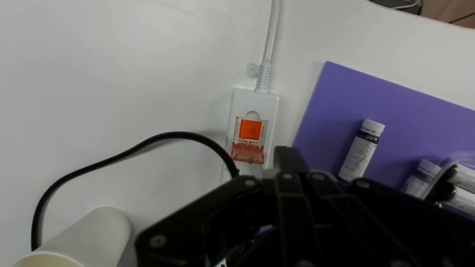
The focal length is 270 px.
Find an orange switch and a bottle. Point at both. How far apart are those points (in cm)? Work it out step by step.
Orange switch: at (251, 126), depth: about 28.2 cm
Bottle: at (365, 142), depth: about 29.9 cm
Difference across the image: about 12.7 cm
Depth difference = 29.9 - 28.2 = 1.7 cm
Straight-line distance = sqrt(difference across the image^2 + depth difference^2) = sqrt(12.7^2 + 1.7^2) = 12.8 cm
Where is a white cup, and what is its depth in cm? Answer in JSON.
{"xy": [88, 246], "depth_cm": 27.0}
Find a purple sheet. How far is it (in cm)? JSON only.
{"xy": [429, 131], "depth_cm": 31.6}
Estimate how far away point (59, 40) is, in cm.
30.0
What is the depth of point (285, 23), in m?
0.293
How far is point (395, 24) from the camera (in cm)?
29.1
